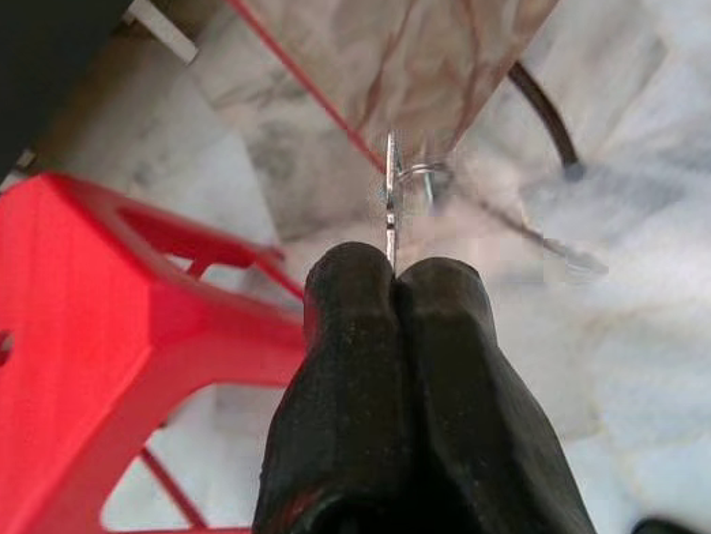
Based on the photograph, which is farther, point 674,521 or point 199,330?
point 674,521

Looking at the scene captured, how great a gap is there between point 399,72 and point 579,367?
444mm

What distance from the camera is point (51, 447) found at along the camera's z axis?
419 millimetres

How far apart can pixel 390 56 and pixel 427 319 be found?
1.343 feet

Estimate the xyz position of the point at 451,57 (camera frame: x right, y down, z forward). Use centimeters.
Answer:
(8.7, -19.0, 50.1)

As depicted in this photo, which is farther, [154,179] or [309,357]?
[154,179]

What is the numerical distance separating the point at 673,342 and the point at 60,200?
68.7 cm

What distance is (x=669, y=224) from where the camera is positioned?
2.304ft

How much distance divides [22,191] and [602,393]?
67.9 centimetres

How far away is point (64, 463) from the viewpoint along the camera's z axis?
1.345 feet

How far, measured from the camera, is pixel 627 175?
29.15 inches

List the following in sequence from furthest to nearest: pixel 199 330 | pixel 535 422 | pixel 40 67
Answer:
1. pixel 40 67
2. pixel 199 330
3. pixel 535 422

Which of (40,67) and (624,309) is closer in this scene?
(624,309)

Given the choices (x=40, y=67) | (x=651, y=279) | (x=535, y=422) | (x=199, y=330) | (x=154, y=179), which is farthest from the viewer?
(x=154, y=179)

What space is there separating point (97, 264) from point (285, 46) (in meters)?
0.23

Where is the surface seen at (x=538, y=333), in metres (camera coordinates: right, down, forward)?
(0.239, 0.087, 0.728)

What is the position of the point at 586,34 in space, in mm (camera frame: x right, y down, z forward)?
(346, -349, 826)

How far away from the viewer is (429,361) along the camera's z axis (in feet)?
0.22

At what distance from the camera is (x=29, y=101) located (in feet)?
2.85

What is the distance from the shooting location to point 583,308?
0.71m

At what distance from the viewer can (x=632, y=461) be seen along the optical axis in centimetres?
64.7

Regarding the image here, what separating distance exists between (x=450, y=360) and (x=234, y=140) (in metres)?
1.03

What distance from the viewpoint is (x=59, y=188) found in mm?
510
